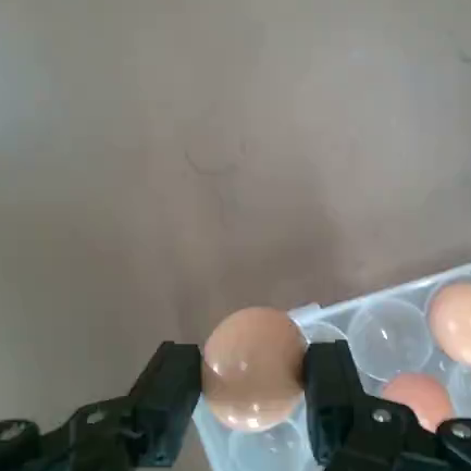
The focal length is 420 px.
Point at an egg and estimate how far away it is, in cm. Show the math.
Pixel: (255, 349)
Opposite edges: (248, 431), (257, 307)
Apparent span = √((257 − 248)² + (431 − 307)²) = 124 px
True span ≈ 3.7 cm
Distance from the camera = focal length × true span / apparent span = 420 × 3.7 / 124 = 12.5 cm
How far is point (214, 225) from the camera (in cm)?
28.9
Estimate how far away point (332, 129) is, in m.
0.274
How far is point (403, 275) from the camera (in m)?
0.275
